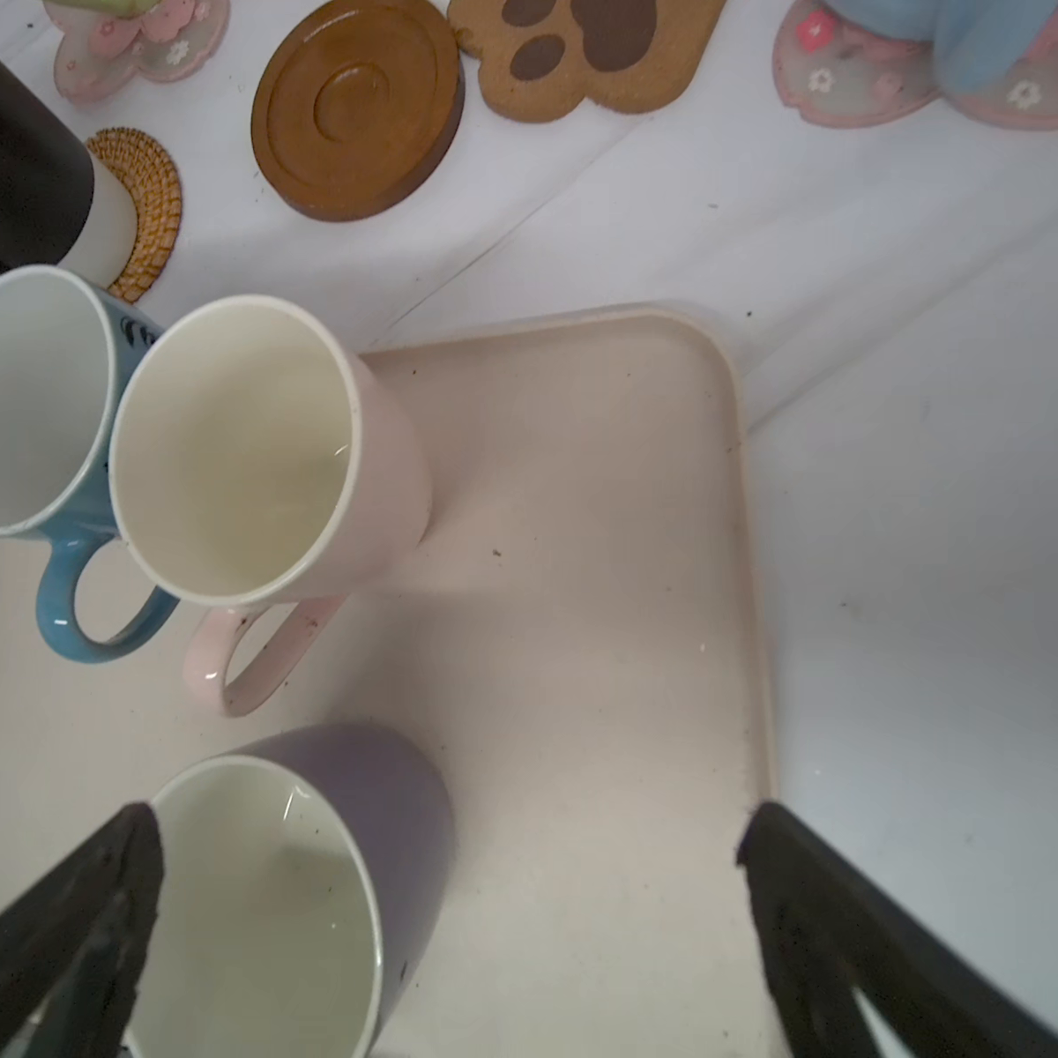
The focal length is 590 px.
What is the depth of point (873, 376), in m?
0.212
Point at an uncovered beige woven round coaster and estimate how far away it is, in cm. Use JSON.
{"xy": [124, 148], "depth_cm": 33.3}
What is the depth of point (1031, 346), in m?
0.199
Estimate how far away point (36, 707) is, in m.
0.297
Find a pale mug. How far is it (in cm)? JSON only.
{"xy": [230, 428], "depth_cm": 20.3}
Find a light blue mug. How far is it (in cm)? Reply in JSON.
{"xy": [41, 350], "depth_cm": 21.6}
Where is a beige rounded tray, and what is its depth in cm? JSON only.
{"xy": [553, 648], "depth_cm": 22.8}
